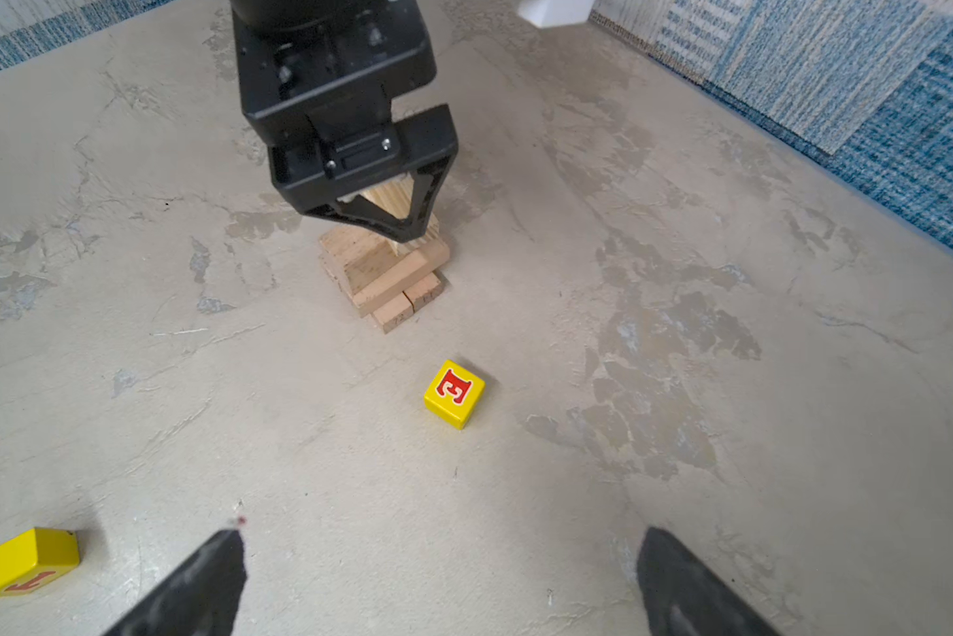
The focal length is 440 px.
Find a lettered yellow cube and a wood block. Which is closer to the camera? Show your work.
Lettered yellow cube: at (38, 557), depth ~ 22.2 cm
Wood block: at (425, 257), depth ~ 30.3 cm
Compare the depths: 22.2 < 30.3
Closer: lettered yellow cube
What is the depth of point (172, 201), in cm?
36.1
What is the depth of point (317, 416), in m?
0.283
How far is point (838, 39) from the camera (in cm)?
35.9
